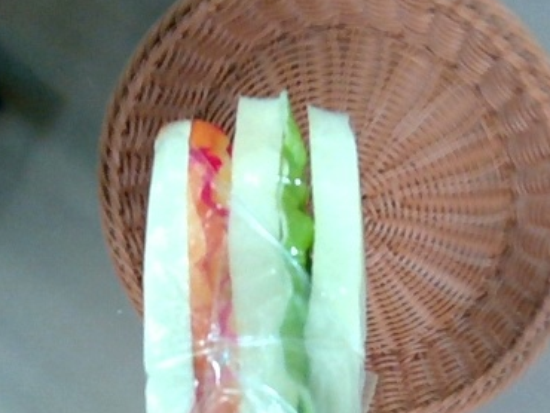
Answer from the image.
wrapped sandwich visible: Yes
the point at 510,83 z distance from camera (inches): 11.8
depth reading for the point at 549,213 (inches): 12.1
